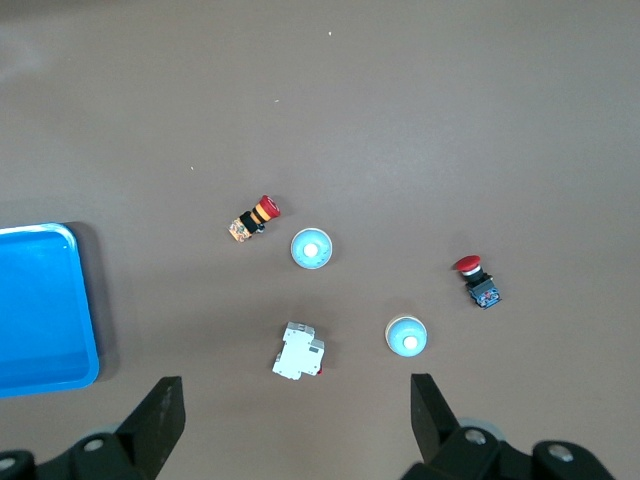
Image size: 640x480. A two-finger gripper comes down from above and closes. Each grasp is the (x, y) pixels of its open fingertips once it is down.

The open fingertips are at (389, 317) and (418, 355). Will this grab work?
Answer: Yes

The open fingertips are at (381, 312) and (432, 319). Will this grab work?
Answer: No

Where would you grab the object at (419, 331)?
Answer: [[382, 347], [427, 321]]

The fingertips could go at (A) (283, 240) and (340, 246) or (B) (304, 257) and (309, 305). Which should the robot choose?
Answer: A

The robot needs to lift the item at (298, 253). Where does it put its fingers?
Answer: [[287, 237], [336, 257]]

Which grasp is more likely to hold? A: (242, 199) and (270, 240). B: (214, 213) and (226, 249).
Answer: A

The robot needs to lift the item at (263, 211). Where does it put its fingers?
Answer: [[244, 205], [268, 234]]

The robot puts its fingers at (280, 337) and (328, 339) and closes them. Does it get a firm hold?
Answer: Yes

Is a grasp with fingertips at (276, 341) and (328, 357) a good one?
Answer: Yes

